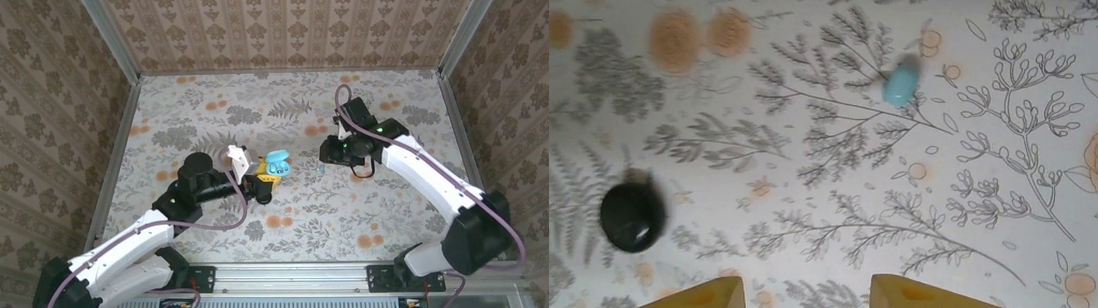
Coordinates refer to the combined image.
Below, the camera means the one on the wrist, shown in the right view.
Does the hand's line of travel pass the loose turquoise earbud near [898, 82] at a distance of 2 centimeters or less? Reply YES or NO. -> NO
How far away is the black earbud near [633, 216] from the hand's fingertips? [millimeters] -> 217 millimeters
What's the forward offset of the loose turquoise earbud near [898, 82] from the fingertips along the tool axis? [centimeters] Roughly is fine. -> 13 centimeters
